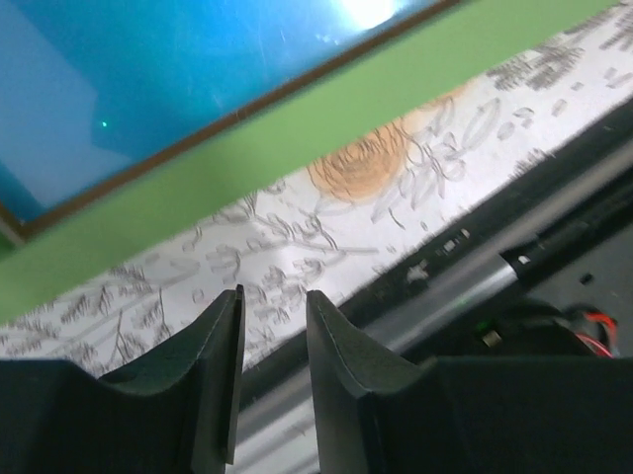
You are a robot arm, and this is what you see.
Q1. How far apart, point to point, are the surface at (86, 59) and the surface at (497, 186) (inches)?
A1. 6.2in

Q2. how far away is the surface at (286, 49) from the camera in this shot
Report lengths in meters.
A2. 0.132m

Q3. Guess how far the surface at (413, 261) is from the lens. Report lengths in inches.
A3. 7.6in

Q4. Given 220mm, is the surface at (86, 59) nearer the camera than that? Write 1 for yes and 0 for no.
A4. 1

